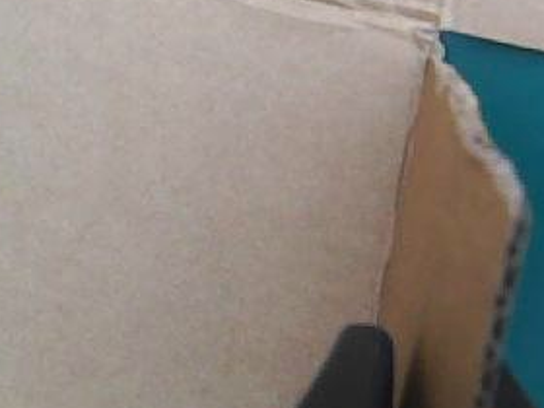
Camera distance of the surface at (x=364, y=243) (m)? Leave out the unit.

0.173

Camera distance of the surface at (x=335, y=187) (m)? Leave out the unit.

0.172

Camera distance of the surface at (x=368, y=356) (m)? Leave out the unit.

0.109

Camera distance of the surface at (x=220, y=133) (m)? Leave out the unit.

0.175

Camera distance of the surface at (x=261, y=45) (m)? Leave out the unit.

0.168

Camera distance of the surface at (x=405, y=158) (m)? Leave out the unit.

0.166

